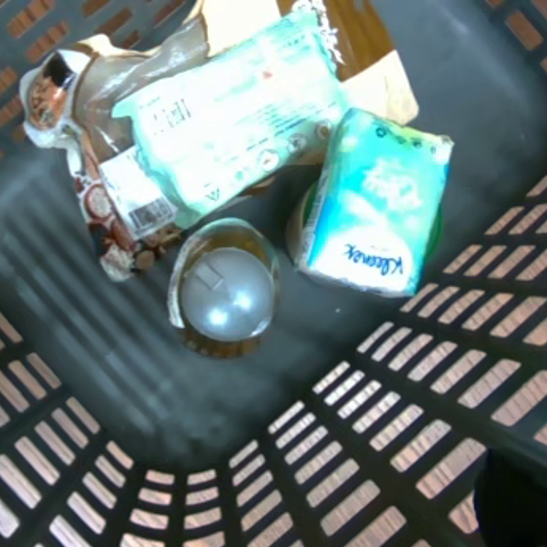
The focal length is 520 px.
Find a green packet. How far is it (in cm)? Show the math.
Location: (243, 113)
Opposite edges: (145, 169), (332, 64)
Size in the image = √((332 − 145)² + (169 − 64)²) = 214 px
True size ≈ 12.2 cm
Distance = focal length × true size / size in the image = 520 × 12.2 / 214 = 29.6 cm
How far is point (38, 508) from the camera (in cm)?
21.4
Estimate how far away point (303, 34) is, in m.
0.287
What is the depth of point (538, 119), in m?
0.339
